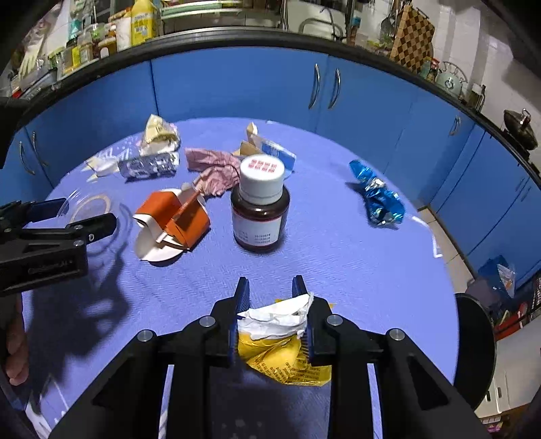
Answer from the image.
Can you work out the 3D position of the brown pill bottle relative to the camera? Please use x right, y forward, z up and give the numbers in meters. -0.006, 0.133, 0.019
